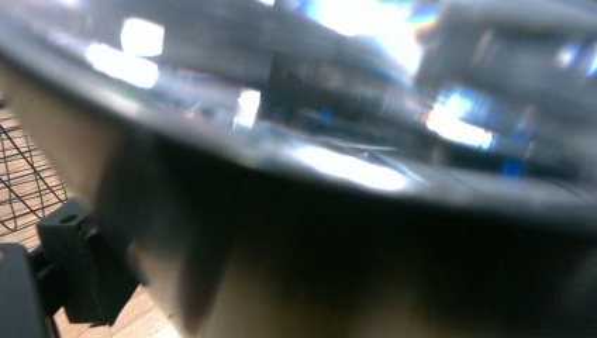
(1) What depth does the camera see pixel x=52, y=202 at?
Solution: I'd estimate 19.0cm.
